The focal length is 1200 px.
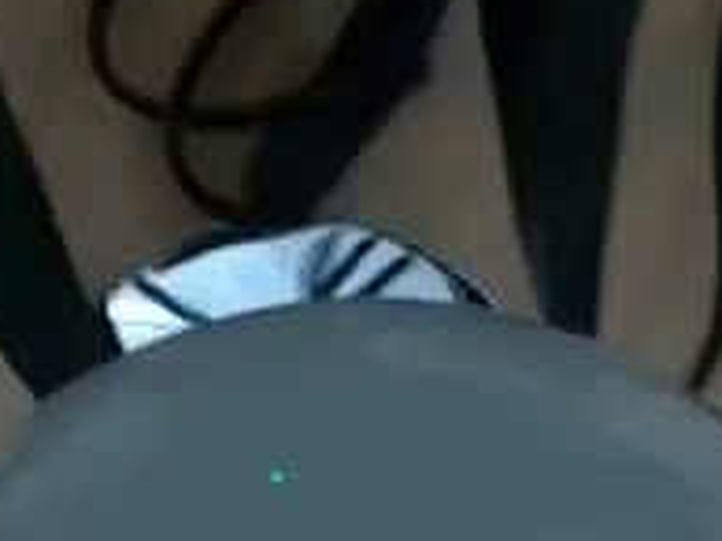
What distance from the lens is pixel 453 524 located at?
6.1 cm

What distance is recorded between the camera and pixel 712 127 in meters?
0.24

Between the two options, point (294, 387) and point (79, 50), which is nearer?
point (294, 387)

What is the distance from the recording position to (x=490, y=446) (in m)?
0.06

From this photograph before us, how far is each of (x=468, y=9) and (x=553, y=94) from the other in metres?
0.08

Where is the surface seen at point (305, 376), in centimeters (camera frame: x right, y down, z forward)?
(-0.3, 0.6, 6.7)

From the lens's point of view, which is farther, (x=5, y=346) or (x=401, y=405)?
(x=5, y=346)

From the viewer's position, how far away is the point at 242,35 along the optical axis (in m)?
0.23

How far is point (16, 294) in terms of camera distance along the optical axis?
0.16 metres

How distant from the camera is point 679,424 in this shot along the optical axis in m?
0.07

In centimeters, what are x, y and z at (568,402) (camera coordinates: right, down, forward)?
(1.1, 0.7, 6.8)

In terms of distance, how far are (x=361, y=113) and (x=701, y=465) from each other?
0.17 meters

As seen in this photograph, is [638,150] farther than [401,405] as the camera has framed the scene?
Yes

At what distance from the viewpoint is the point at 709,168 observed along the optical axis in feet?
0.78

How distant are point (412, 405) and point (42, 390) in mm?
114

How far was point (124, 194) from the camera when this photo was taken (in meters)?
0.23

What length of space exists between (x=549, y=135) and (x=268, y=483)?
0.348ft

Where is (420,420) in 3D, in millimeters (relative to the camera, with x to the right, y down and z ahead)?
(3, 8, 65)

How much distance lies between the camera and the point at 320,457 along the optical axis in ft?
0.21

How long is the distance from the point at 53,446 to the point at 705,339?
0.603 ft

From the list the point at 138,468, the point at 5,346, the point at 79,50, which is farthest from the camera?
the point at 79,50

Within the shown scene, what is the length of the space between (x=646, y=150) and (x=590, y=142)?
0.257ft

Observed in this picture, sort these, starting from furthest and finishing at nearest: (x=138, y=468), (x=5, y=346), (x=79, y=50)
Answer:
(x=79, y=50), (x=5, y=346), (x=138, y=468)
